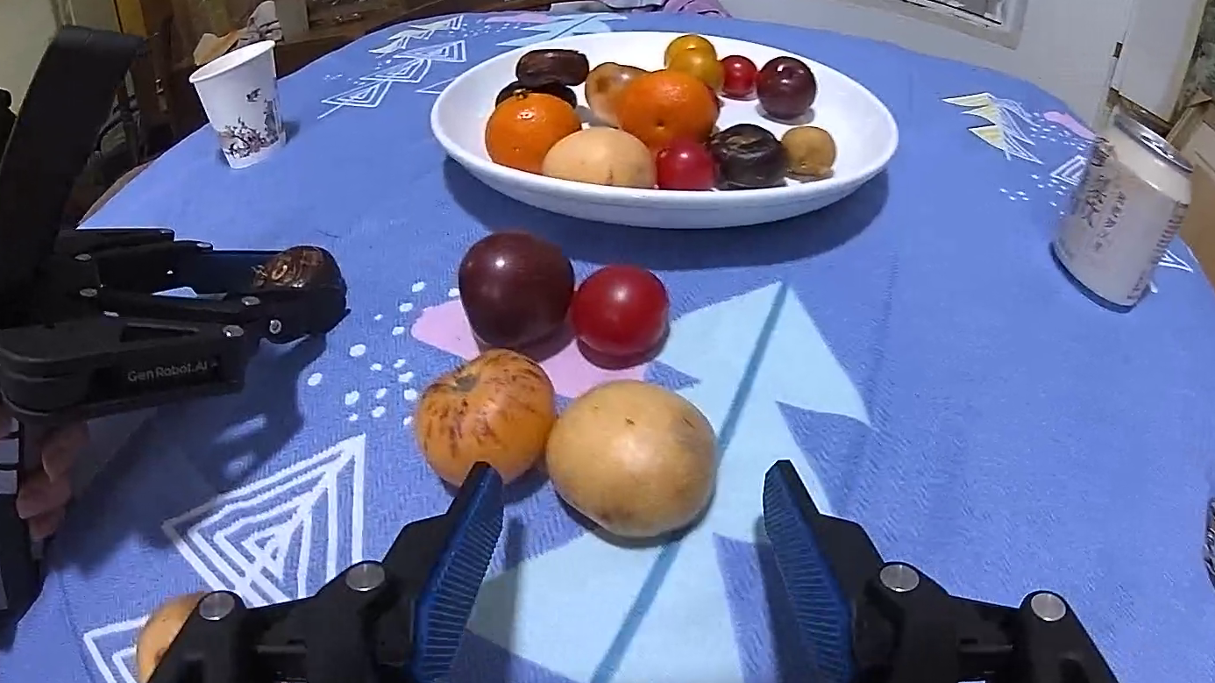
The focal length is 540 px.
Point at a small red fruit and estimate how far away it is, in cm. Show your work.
Location: (619, 310)
Opposite edges: (570, 317), (669, 317)
Apparent size = 669 - 570 = 99 px
Physical size ≈ 3.2 cm
Distance from the camera = focal length · physical size / apparent size = 540 · 3.2 / 99 = 17.5 cm
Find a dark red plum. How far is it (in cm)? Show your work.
Location: (516, 290)
Opposite edges: (458, 291), (573, 298)
Apparent size = √((573 - 458)² + (298 - 291)²) = 115 px
Physical size ≈ 3.8 cm
Distance from the camera = focal length · physical size / apparent size = 540 · 3.8 / 115 = 17.8 cm
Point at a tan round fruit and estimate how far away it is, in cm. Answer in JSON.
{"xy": [634, 459], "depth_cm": 12.6}
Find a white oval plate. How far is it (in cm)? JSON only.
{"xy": [860, 175], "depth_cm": 20.6}
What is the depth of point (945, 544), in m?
0.131
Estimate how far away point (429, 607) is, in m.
0.068
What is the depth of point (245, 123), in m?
0.296
